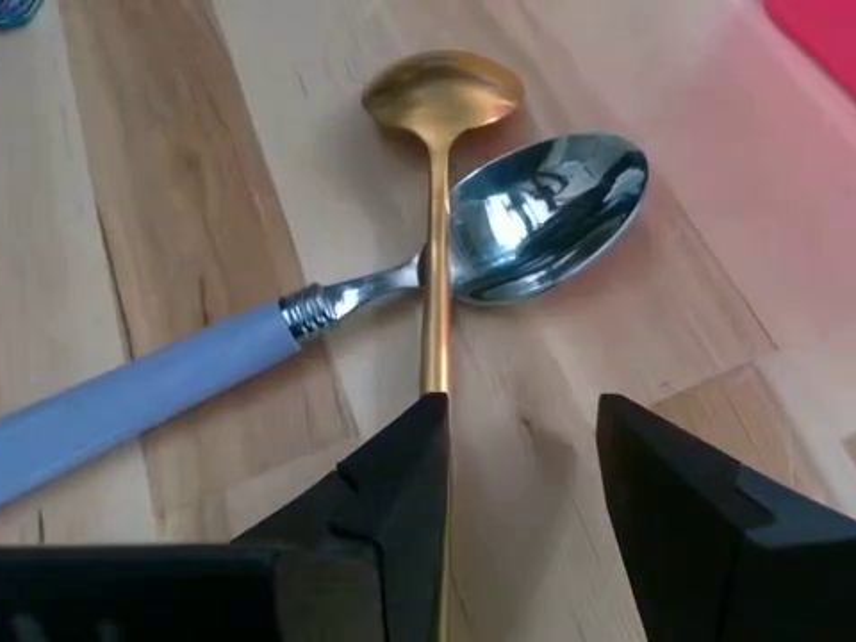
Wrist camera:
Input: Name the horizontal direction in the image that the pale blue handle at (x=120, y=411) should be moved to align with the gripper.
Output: Right.
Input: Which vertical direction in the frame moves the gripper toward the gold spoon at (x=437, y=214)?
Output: Up.
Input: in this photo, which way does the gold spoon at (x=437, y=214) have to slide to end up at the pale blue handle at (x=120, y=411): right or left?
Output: Left.
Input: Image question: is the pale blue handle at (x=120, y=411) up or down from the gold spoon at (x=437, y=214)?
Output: Down.
